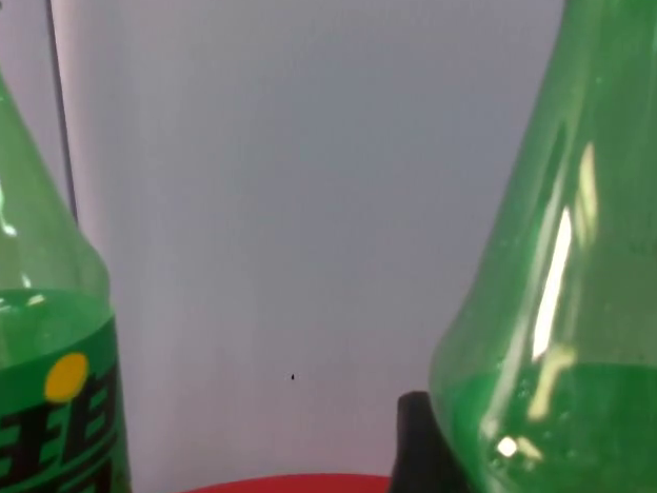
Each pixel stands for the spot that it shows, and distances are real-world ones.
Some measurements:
The distance separating the spot at pixel (x=508, y=161) and the spot at pixel (x=563, y=135) is roughly 2.3 centimetres.
Relative to the camera, the spot at pixel (x=604, y=242) sits at a depth of 26.1 centimetres.
The spot at pixel (x=242, y=132) lies at roughly 28.9 centimetres from the camera.
As the crow flies, the spot at pixel (x=242, y=132) to the spot at pixel (x=298, y=449) is 15.7 centimetres.
The z-distance from the camera to the spot at pixel (x=563, y=135) is 25.9 centimetres.
Looking through the camera, the spot at pixel (x=508, y=161) is about 26.5 centimetres away.
